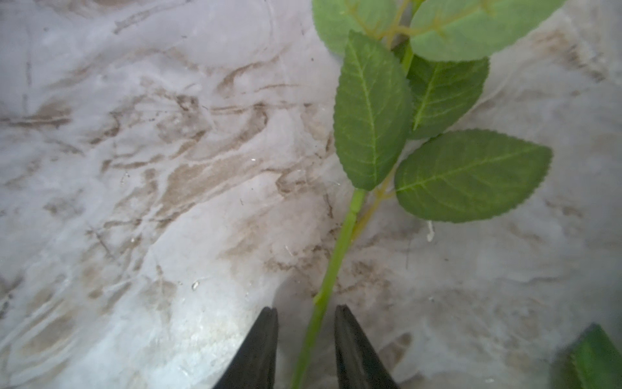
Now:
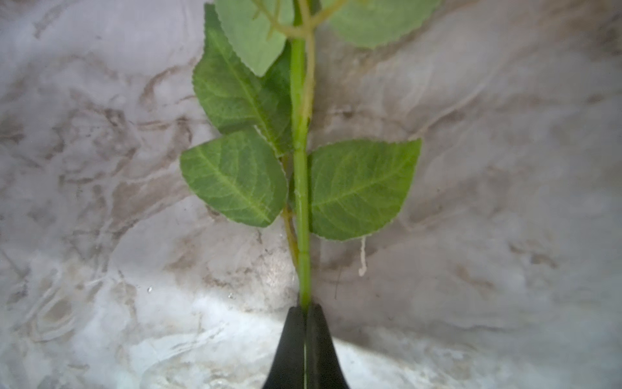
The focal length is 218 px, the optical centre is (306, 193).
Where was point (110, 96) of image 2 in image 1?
[186, 84]
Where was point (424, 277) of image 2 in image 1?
[484, 237]
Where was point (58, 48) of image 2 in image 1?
[137, 43]
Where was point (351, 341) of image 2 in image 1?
[425, 314]
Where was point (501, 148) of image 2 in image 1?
[524, 126]
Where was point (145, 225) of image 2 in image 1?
[202, 208]
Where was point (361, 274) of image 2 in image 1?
[429, 240]
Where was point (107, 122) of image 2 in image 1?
[177, 107]
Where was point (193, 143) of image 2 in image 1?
[269, 125]
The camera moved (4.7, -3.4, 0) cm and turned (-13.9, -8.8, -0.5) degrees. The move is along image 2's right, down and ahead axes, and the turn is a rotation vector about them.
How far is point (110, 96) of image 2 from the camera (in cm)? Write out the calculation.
Same point in image 1: (186, 84)
Lens distortion: small, but non-square pixels can throw off triangulation
Estimated depth ~ 9.9 cm
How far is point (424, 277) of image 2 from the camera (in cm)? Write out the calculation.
Same point in image 1: (484, 237)
Lens distortion: small
With the camera's turn undone = (484, 237) rotated by (13.9, 8.8, 0.5) degrees = (543, 188)
Shift in x = 543 - 424 = 119 px
Pixels from centre = 543 - 306 = 237 px
Depth = (focal length * move right - pixels from centre * move ahead) / shift = (218 * 4.7 - 237 * 0) / 119 = (1024.6 - 0) / 119 = 1024.6 / 119 = 8.6 cm
